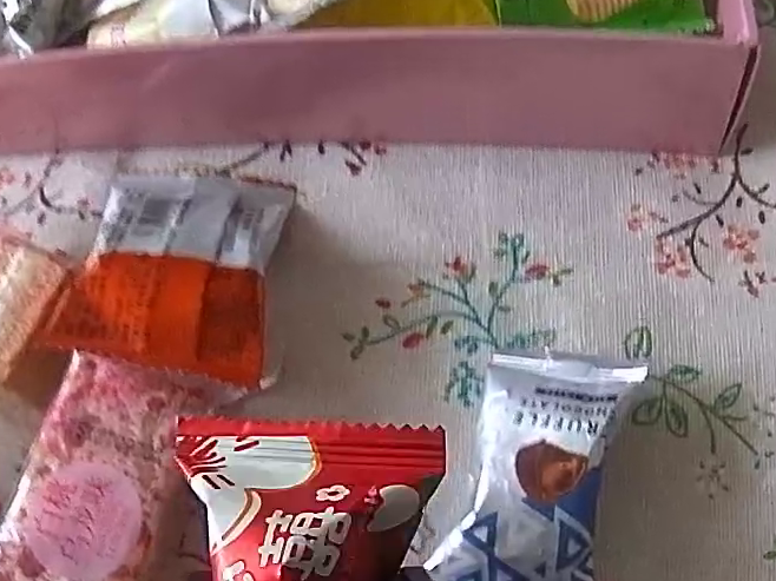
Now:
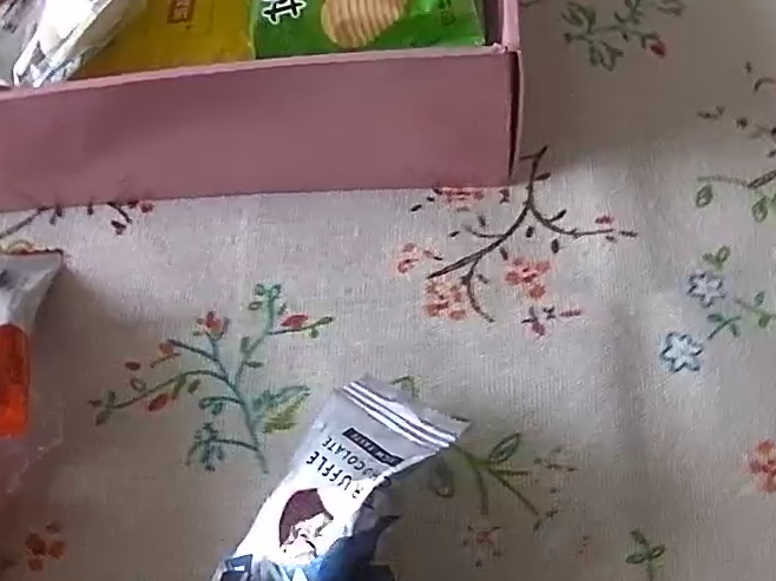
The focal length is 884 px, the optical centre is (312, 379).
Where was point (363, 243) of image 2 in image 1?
[595, 200]
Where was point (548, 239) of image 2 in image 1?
[756, 210]
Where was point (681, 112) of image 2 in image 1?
out of view
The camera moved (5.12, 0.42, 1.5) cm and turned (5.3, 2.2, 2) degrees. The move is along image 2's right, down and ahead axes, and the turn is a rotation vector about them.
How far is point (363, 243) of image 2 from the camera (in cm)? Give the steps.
In image 1: (595, 200)
Lens distortion: too large to triangulate
Estimated depth ≈ 20.8 cm
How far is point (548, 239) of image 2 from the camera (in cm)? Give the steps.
In image 1: (756, 210)
Lens distortion: too large to triangulate
Estimated depth ≈ 20.0 cm
